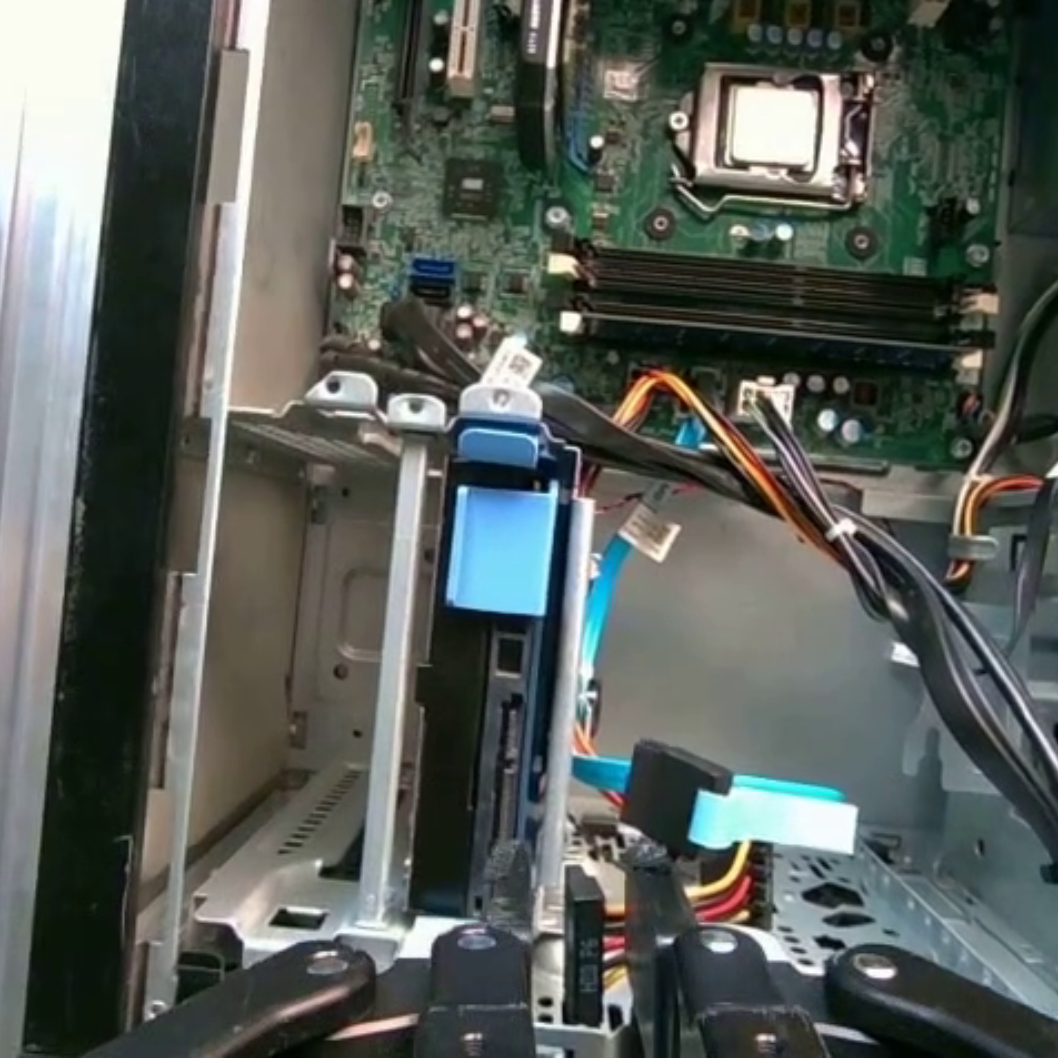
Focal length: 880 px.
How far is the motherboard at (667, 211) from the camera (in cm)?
32.7
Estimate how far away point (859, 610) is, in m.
0.341
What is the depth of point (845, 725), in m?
0.341
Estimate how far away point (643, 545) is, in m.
0.286
